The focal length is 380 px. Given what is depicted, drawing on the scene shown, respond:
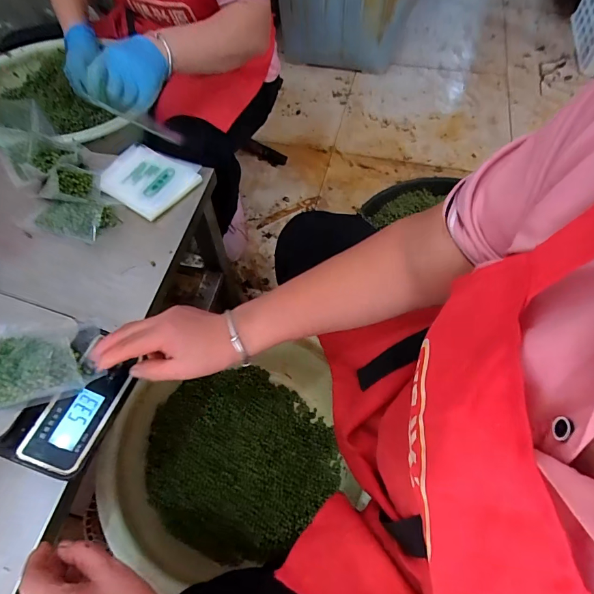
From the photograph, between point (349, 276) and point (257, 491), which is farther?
point (257, 491)

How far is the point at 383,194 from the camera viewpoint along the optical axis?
0.96 metres

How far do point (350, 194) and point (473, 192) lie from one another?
1044mm

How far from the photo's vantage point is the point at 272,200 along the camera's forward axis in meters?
1.25

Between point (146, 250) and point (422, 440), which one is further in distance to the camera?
point (146, 250)

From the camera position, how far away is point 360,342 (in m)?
0.53

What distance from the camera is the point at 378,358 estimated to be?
50.7 cm

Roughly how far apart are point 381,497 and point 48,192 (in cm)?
63.4

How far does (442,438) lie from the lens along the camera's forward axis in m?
0.23

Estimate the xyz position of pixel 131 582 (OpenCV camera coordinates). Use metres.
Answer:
(-0.133, 0.229, 0.308)

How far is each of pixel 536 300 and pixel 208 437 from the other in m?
0.54

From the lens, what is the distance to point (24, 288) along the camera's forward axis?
52.8 cm

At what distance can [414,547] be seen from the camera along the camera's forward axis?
0.34 metres

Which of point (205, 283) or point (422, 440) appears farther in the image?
point (205, 283)

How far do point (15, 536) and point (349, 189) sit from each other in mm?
1184

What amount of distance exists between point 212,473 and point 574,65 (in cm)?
210.3

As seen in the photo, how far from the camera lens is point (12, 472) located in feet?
1.30

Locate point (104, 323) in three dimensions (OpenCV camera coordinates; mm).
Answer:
(-246, 34, 491)

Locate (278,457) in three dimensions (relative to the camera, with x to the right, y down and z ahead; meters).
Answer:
(-0.030, 0.254, 0.607)

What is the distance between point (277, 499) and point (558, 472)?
48.5 centimetres

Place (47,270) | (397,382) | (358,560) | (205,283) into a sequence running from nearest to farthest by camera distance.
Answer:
(358,560)
(397,382)
(47,270)
(205,283)

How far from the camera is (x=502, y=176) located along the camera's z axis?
0.26m

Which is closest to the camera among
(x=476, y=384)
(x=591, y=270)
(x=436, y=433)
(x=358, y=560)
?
(x=591, y=270)
